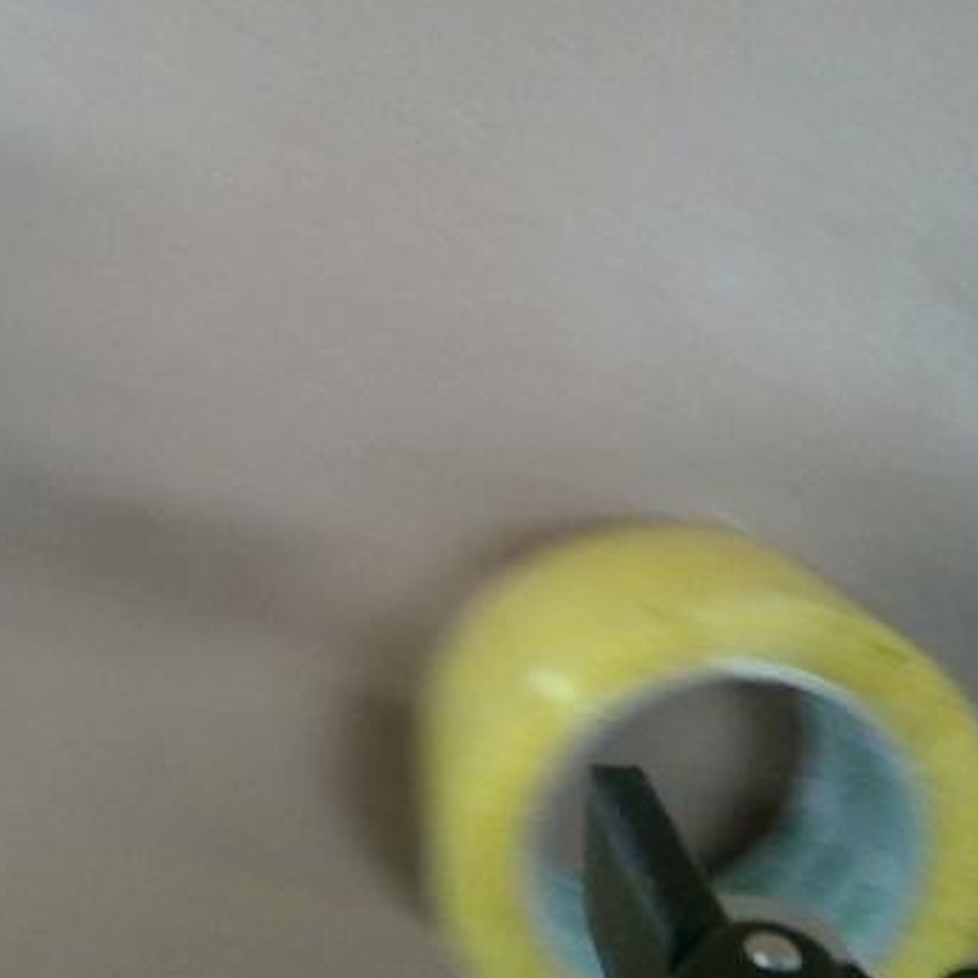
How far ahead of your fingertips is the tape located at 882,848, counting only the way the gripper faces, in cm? 6.5 cm
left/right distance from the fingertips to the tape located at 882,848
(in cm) Right: 12.7 cm
